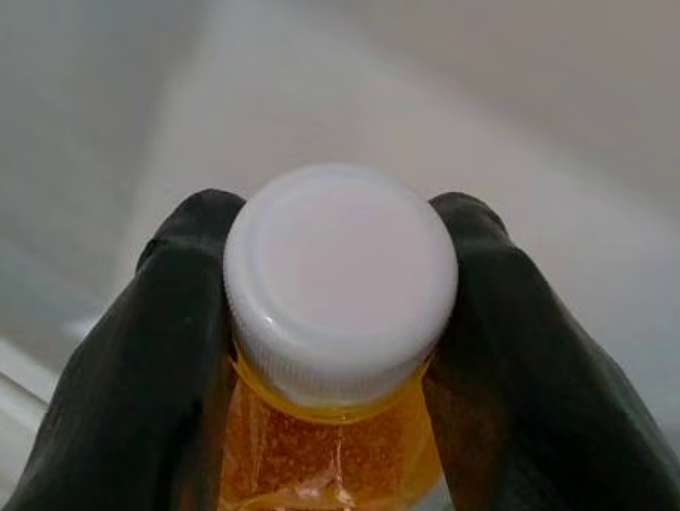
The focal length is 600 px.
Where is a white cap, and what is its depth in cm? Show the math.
Pixel: (341, 268)
Edge pixels: (340, 164), (340, 404)
Apparent span = 404 - 164 = 240 px
True span ≈ 3.0 cm
Distance = focal length · true span / apparent span = 600 · 3.0 / 240 = 7.5 cm
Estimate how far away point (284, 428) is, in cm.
8.1
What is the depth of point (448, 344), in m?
0.072
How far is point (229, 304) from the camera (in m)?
0.070
